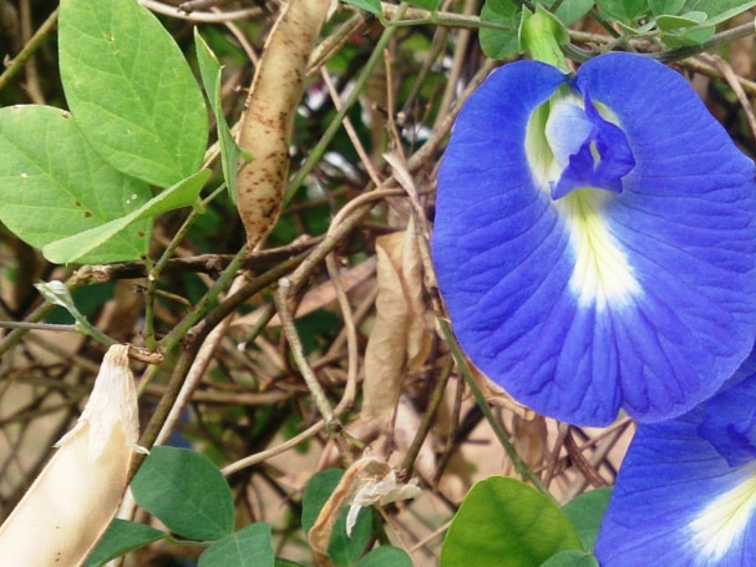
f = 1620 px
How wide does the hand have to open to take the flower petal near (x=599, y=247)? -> 4.0 centimetres
